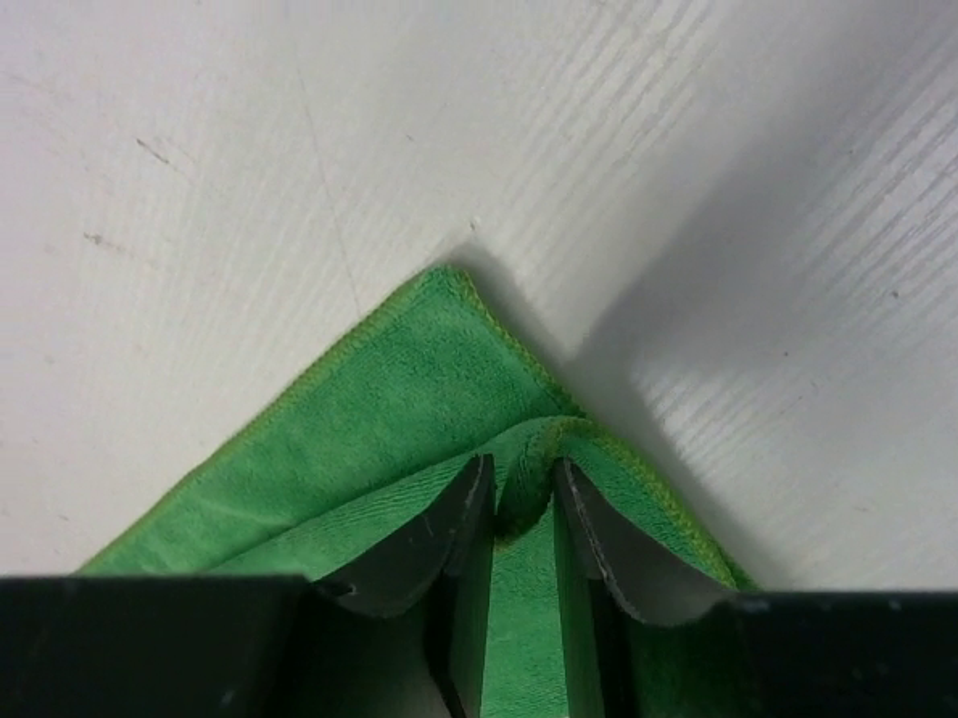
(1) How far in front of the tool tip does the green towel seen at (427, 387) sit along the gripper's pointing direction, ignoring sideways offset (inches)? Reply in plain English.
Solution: The approach depth from the fingertips to the green towel is about 1.5 inches.
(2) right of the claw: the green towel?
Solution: nope
